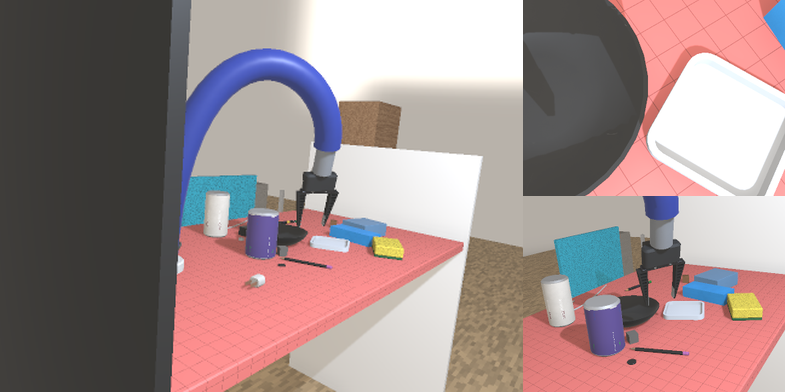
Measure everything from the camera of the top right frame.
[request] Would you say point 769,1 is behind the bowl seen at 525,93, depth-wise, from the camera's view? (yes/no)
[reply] Yes
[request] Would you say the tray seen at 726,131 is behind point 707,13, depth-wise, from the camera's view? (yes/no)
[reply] No
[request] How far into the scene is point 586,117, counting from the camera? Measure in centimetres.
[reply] 16.7 centimetres
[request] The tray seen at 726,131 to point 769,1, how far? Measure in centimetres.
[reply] 13.5 centimetres
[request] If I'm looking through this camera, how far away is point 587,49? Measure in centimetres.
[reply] 17.8 centimetres
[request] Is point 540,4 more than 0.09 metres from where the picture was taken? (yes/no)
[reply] Yes
